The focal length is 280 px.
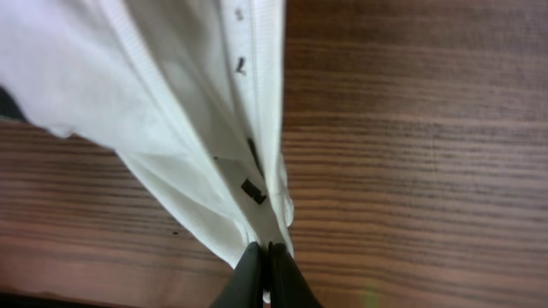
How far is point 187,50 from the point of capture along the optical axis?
0.11 metres

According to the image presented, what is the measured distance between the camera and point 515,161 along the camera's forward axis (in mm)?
129

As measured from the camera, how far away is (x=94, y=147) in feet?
0.53

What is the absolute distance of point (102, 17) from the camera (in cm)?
11.1

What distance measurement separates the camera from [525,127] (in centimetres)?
12.0

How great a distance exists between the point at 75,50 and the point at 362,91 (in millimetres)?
128

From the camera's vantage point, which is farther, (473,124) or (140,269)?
(140,269)

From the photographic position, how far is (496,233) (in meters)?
0.15

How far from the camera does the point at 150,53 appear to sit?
112mm

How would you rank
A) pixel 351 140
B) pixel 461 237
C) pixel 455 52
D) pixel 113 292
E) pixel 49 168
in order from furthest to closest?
pixel 113 292
pixel 49 168
pixel 461 237
pixel 351 140
pixel 455 52

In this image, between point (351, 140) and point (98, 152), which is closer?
point (351, 140)

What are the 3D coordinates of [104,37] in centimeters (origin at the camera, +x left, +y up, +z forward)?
(7.0, 4.8, 11.5)

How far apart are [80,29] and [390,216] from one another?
0.18 m

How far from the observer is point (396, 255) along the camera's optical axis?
0.578 feet

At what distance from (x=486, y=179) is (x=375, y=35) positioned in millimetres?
93

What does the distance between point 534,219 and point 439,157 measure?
0.07 meters

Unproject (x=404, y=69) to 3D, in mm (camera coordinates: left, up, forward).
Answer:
(-55, 34, 114)
